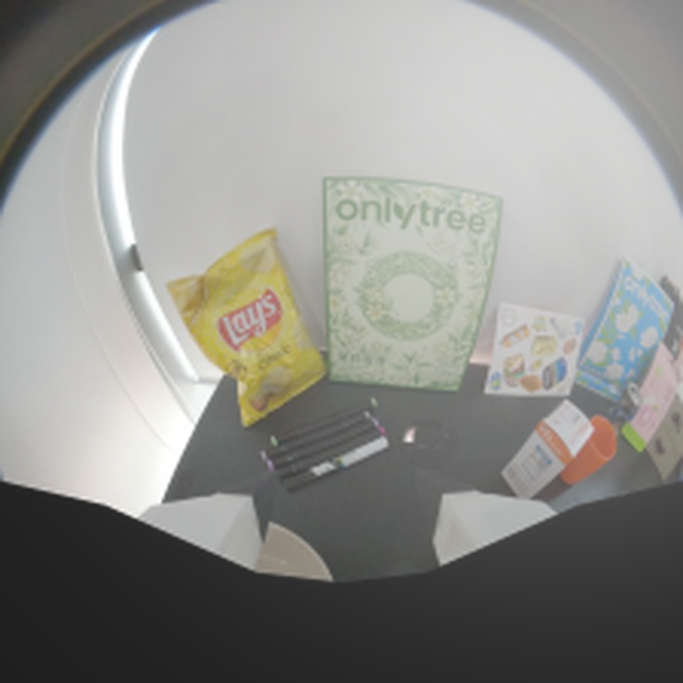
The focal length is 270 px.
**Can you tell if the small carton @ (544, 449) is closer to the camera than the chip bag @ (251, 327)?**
yep

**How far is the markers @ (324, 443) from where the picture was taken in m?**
~0.323 m

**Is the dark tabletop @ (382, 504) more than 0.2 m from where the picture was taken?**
yep

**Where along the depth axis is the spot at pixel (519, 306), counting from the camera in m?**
~0.340 m

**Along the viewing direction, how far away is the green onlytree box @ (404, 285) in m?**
~0.306 m

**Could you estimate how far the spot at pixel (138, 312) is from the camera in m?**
~0.395 m

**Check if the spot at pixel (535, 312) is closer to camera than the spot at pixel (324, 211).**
nope

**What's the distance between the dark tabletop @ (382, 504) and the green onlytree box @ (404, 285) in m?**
~0.261 m

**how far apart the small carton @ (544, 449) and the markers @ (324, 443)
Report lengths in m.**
~0.265 m

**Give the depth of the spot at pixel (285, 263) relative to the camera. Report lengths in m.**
~0.351 m

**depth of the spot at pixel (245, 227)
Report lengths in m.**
~0.317 m

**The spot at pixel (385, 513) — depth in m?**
~0.256 m

